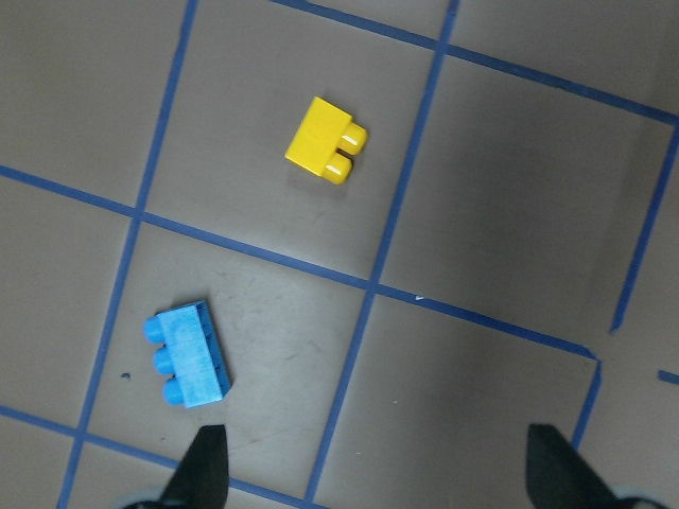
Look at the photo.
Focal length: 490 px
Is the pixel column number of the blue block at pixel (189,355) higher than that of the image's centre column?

no

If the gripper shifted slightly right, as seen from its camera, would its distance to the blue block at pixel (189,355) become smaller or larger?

larger

